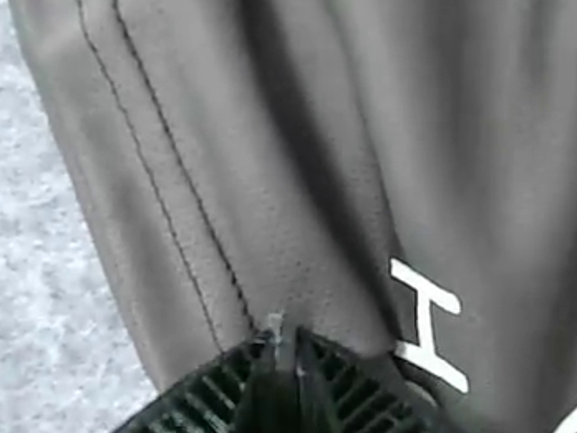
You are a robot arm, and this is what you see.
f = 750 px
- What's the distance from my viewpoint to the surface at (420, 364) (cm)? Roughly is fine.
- I'd estimate 14cm.
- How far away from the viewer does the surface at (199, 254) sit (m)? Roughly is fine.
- The surface at (199, 254) sits about 0.14m away.
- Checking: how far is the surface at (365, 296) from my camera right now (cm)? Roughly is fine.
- 14cm, roughly.
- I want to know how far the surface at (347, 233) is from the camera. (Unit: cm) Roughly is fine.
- The depth is 14cm.
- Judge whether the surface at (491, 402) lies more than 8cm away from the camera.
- yes
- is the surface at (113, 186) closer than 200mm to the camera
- yes
